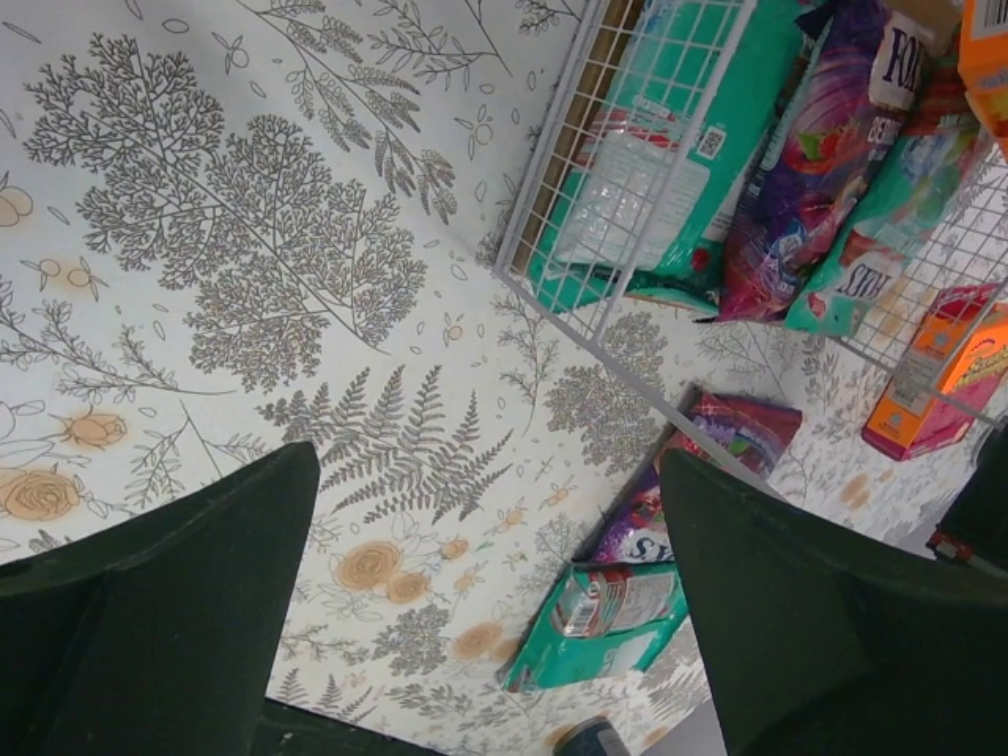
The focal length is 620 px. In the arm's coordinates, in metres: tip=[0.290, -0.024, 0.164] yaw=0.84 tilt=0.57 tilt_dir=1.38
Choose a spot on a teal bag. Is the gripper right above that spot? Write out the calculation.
Teal bag: pixel (641, 122)
Where the gripper would land: (320, 252)
Error right in the image ≈ 0.122 m
Error up in the image ≈ 0.049 m
Image right, in the arm's axes = (cos(yaw), sin(yaw)) = (cos(0.84), sin(0.84)) = (0.667, 0.745)
Image up, in the arm's axes = (-sin(yaw), cos(yaw)) = (-0.745, 0.667)
Move = error right × image right + error up × image up = 0.122 × (0.667, 0.745) + 0.049 × (-0.745, 0.667) = (0.045, 0.124) m
Goal = tip + move = (0.290, -0.024) + (0.045, 0.124) = (0.335, 0.100) m
Distance to move = √(0.045² + 0.124²) = 0.132 m
Lined up (within 0.02 m)? 0.132 ≥ 0.02, so no
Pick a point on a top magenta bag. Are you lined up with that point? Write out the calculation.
Top magenta bag: pixel (841, 122)
Where the gripper would land: (320, 252)
Error right in the image ≈ 0.212 m
Error up in the image ≈ 0.045 m
Image right, in the arm's axes = (cos(yaw), sin(yaw)) = (cos(0.84), sin(0.84)) = (0.667, 0.745)
Image up, in the arm's axes = (-sin(yaw), cos(yaw)) = (-0.745, 0.667)
Move = error right × image right + error up × image up = 0.212 × (0.667, 0.745) + 0.045 × (-0.745, 0.667) = (0.108, 0.188) m
Goal = tip + move = (0.290, -0.024) + (0.108, 0.188) = (0.398, 0.164) m
Distance to move = √(0.108² + 0.188²) = 0.217 m
Lined up (within 0.02 m)? 0.217 ≥ 0.02, so no
